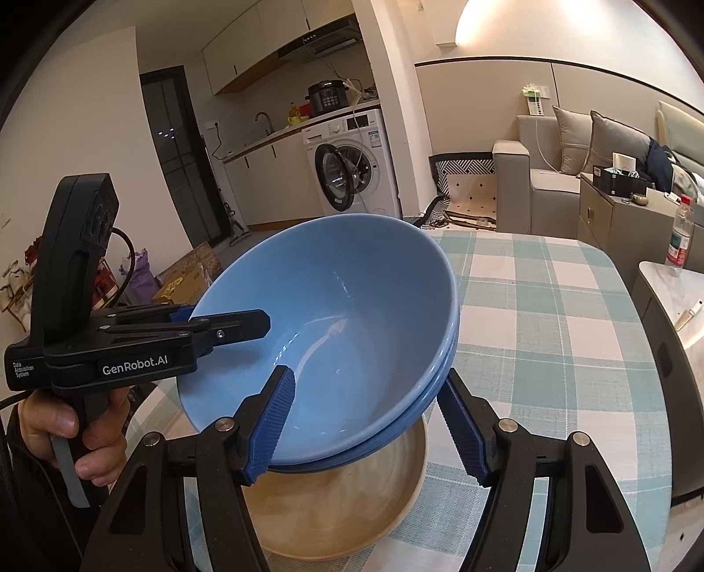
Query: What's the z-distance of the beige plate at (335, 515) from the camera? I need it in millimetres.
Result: 160
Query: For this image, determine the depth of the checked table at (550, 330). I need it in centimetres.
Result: 27.1
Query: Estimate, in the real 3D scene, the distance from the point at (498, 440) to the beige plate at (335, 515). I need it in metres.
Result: 0.165
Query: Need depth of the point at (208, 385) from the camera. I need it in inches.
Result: 5.8
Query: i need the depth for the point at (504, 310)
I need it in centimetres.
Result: 32.1
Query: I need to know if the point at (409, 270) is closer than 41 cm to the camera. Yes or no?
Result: Yes.
